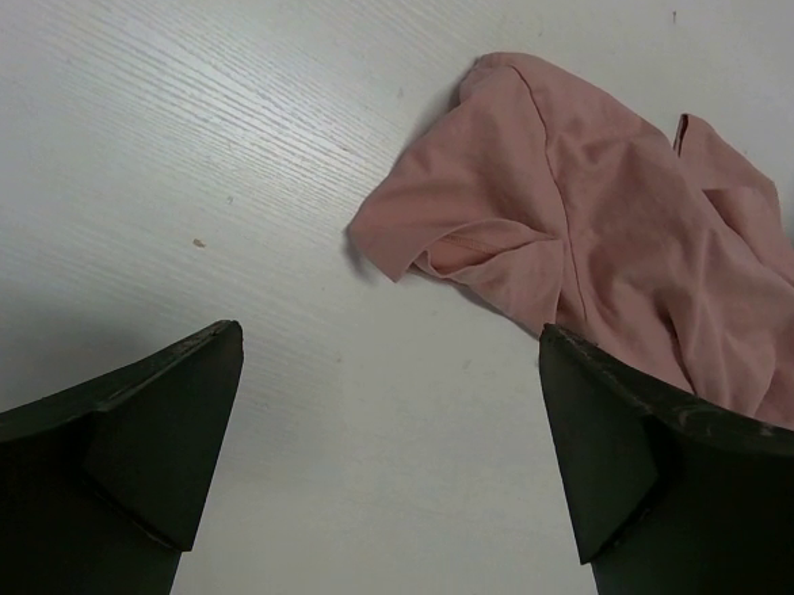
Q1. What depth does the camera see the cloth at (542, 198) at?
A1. Maybe 14.0 inches.

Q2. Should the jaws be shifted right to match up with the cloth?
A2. yes

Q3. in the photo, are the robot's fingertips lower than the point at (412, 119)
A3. Yes.

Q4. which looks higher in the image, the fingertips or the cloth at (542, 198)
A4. The cloth at (542, 198) is higher in the image.

